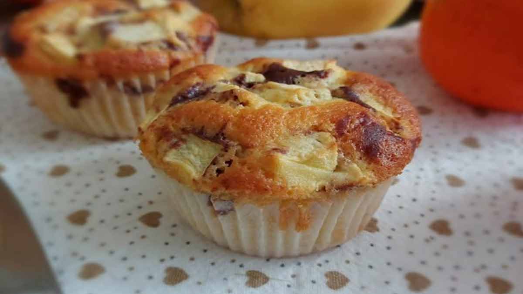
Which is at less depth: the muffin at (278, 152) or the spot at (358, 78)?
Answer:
muffin at (278, 152)
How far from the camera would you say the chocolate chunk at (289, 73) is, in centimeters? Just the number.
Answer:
25.0
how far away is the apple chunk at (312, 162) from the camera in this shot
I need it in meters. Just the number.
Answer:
0.220
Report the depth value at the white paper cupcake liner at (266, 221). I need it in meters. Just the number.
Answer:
0.228
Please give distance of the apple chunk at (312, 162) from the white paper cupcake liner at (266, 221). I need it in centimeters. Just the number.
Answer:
2.1
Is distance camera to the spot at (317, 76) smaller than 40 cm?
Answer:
Yes
